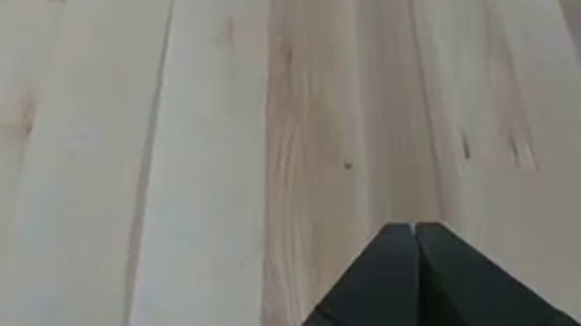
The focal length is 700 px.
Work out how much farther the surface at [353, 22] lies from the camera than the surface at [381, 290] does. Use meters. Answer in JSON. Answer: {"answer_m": 0.259}
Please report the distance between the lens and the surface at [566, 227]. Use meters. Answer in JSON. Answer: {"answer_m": 0.307}
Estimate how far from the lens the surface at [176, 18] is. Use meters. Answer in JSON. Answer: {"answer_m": 0.310}
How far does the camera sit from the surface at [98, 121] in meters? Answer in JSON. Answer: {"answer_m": 0.271}
